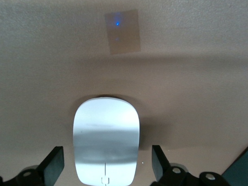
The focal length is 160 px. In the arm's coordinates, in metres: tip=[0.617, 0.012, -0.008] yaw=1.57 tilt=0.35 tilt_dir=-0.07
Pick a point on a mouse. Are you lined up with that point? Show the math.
Mouse: pixel (107, 141)
Spot straight below the gripper: (108, 149)
Offset right in the image ≈ 0.000 m
Offset up in the image ≈ 0.020 m
Image right, in the arm's axes = (cos(yaw), sin(yaw)) = (cos(1.57), sin(1.57)) = (0.001, 1.000)
Image up, in the arm's axes = (-sin(yaw), cos(yaw)) = (-1.000, 0.001)
Move = offset right * image right + offset up * image up = 0.000 * (0.001, 1.000) + 0.020 * (-1.000, 0.001) = (-0.020, 0.000) m
Target = tip + move = (0.617, 0.012) + (-0.020, 0.000) = (0.597, 0.012) m
Length of the move = sqrt((-0.020)^2 + 0.000^2) = 0.02000 m
Lined up (within 0.02 m)? 0.02000 >= 0.02, so no
